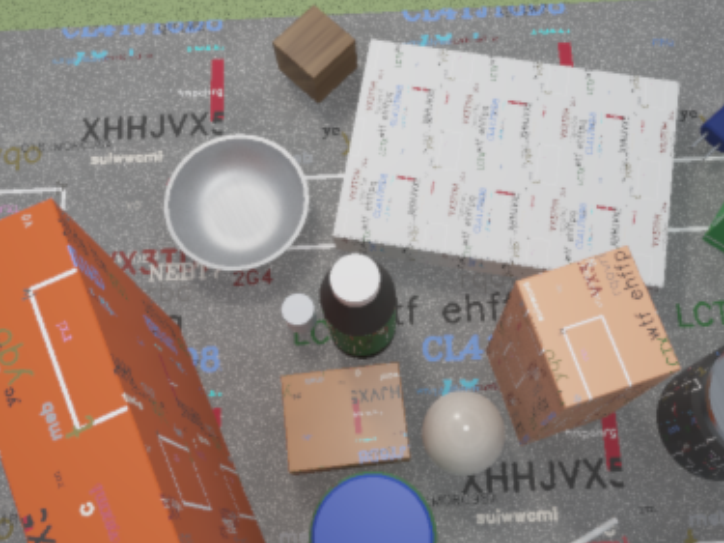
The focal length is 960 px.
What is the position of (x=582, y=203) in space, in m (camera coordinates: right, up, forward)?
(0.161, 0.050, 0.698)

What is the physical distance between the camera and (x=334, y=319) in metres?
0.617

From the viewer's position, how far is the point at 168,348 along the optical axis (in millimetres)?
617

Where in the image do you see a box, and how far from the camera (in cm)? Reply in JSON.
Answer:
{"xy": [578, 344], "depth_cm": 50.9}

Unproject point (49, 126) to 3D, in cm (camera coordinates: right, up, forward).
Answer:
(-25.1, 11.6, 76.8)

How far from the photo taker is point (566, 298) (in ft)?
1.694

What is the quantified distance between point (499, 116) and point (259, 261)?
21.0cm

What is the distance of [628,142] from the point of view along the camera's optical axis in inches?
27.97

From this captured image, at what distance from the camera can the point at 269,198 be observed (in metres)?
0.741

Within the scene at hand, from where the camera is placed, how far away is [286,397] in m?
0.673

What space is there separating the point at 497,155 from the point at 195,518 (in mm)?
368

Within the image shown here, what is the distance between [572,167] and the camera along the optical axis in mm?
707

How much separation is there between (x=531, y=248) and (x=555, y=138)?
0.089 meters

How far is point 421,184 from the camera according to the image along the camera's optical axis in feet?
2.320

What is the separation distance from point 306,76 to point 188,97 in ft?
0.345
